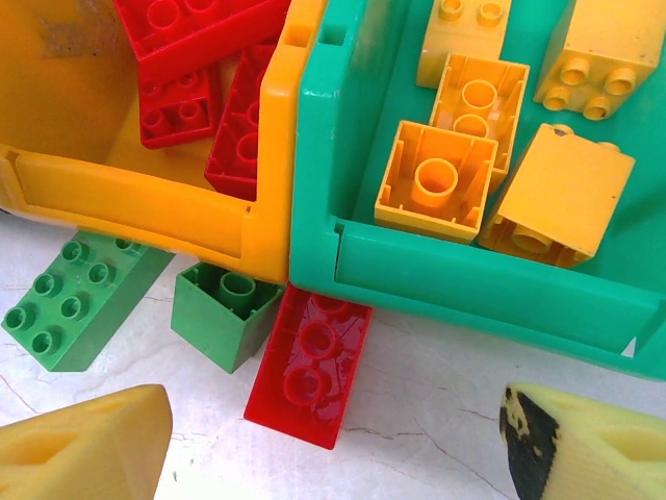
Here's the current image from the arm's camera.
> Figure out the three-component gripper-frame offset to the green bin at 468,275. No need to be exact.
4 centimetres right, 1 centimetre up and 4 centimetres forward in the gripper frame.
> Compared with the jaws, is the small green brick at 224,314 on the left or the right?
That's left.
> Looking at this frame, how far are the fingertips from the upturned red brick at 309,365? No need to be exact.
5 centimetres from the fingertips.
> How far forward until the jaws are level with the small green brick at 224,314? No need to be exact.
5 centimetres or so.
